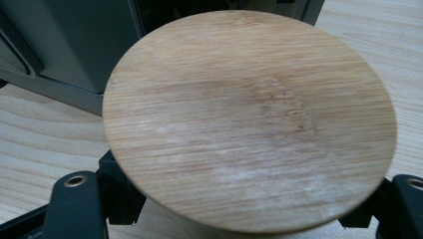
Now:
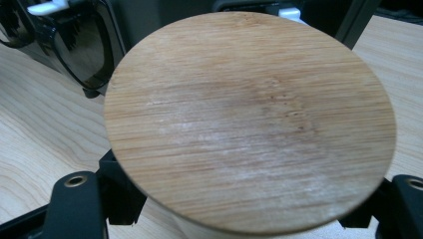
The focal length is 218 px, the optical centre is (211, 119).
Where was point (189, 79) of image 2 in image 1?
moved
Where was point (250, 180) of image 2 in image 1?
moved
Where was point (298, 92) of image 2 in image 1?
moved
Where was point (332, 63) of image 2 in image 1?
moved
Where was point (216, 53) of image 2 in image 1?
moved
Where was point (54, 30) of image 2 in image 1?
out of view
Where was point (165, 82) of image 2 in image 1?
moved
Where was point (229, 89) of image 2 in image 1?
moved
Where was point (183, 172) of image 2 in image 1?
moved
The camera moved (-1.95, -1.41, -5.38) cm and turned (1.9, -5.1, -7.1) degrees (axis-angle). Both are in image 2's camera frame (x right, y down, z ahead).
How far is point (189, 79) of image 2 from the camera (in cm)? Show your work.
Match in image 1: it moved, so can't triangulate
Estimated depth ≈ 7.4 cm
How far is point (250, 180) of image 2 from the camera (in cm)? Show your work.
Match in image 1: it moved, so can't triangulate
Estimated depth ≈ 5.5 cm
